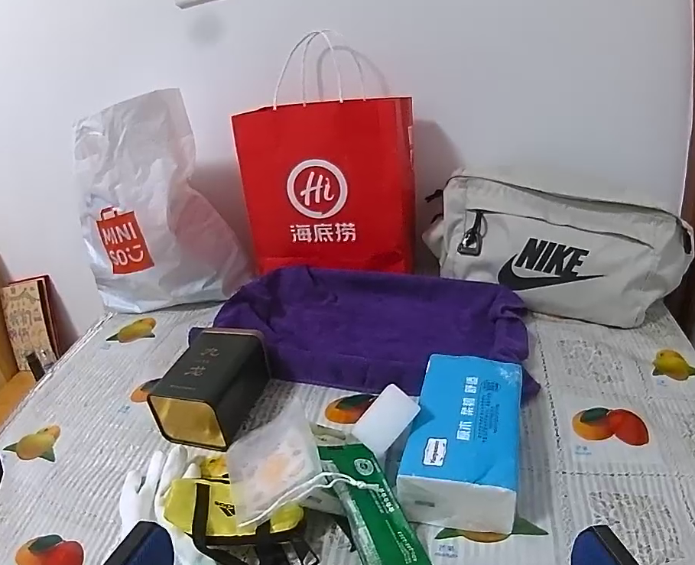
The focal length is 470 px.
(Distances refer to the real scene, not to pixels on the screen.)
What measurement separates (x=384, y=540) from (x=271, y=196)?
50.0cm

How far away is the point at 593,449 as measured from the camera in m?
0.373

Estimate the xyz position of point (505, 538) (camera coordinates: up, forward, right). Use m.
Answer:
(-0.189, 0.302, 0.120)

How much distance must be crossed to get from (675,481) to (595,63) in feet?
2.015

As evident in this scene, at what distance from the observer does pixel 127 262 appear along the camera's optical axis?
0.642 metres

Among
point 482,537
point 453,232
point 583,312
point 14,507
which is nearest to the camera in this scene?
point 482,537

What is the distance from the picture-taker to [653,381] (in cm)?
45.5

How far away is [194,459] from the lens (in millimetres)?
413

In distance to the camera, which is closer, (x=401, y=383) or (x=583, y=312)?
(x=401, y=383)

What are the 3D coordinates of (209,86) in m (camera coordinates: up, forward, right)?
(0.340, 0.724, -0.228)

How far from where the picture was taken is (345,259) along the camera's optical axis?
679mm

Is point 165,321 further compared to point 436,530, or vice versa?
point 165,321

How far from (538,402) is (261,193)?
0.462 m

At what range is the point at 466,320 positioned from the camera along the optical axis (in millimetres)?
582

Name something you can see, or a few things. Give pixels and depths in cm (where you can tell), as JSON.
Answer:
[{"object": "white sponge", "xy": [391, 411], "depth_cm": 34.3}, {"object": "green packet", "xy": [383, 522], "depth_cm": 30.3}, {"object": "dark tea tin", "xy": [211, 396], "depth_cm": 40.1}, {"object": "blue tissue pack", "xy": [467, 442], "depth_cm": 32.5}, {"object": "clear drawstring bag", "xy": [276, 465]}, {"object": "folded purple towel", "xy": [379, 331], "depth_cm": 58.4}]

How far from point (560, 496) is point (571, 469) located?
0.035 metres

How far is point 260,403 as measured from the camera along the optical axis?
0.481m

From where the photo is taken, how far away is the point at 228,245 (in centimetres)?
70.4
